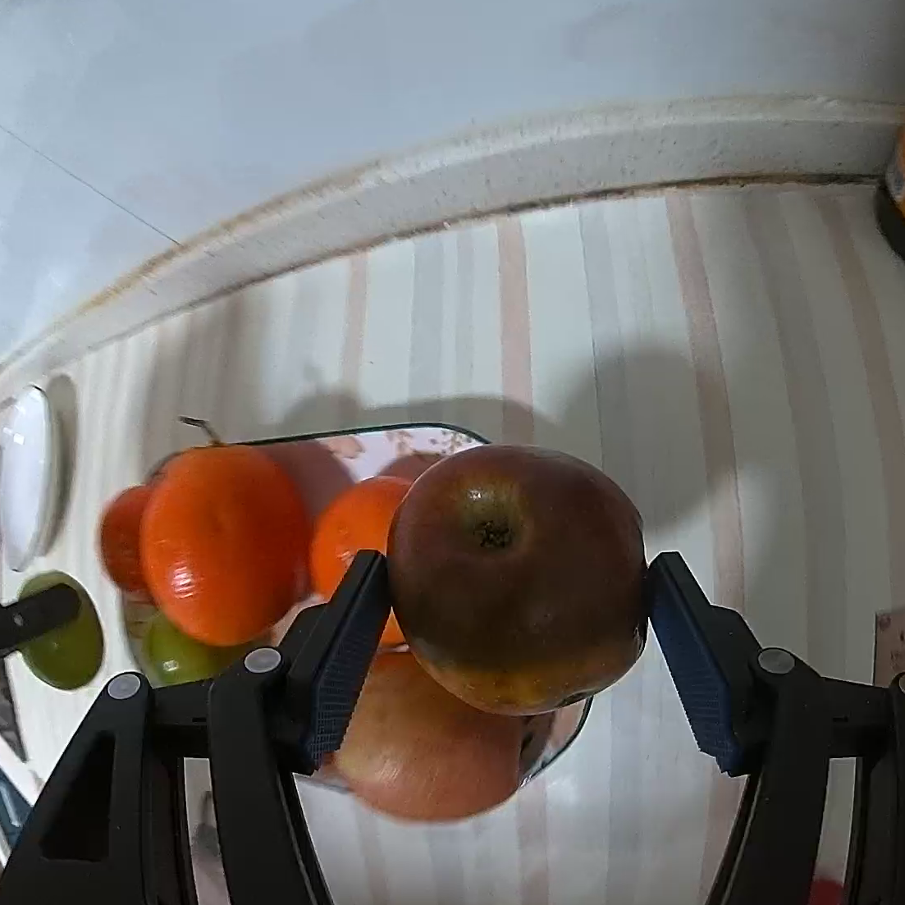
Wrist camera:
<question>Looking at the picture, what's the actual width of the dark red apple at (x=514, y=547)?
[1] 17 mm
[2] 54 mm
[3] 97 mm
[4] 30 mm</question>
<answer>2</answer>
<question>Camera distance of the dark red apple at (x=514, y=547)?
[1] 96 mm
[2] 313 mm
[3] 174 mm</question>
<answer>1</answer>
